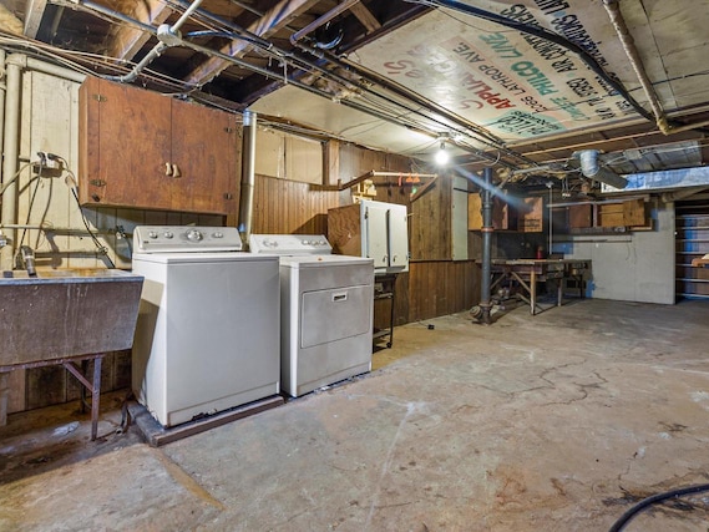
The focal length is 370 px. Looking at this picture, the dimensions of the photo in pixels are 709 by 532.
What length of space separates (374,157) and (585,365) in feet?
11.0

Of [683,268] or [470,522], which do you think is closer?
[470,522]

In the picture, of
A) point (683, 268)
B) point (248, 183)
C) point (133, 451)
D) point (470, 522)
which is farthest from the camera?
point (683, 268)

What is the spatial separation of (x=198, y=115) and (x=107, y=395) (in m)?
2.17

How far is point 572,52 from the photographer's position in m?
2.34

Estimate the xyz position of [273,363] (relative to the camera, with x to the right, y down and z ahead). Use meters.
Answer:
(-0.57, 0.68, 2.61)

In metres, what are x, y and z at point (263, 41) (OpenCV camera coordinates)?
(-0.54, -1.35, 2.23)

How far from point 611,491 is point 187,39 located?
3.38 m

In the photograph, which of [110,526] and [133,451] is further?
[133,451]

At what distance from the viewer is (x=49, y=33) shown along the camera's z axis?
246cm

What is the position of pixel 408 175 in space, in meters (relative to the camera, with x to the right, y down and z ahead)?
(0.69, -1.17, 4.70)

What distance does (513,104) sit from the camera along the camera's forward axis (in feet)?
10.4

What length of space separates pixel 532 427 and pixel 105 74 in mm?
3811

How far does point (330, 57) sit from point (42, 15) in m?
1.71

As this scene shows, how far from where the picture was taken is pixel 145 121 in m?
2.52

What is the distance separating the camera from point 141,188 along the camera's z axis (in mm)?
2512

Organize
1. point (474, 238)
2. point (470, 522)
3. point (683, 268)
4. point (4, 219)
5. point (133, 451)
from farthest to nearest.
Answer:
point (683, 268) → point (474, 238) → point (4, 219) → point (133, 451) → point (470, 522)

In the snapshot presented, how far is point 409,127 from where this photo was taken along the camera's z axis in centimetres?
371

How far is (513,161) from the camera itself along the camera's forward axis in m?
5.22

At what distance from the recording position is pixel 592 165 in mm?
4427

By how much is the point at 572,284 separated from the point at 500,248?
2.51m

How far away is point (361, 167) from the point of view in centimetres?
464
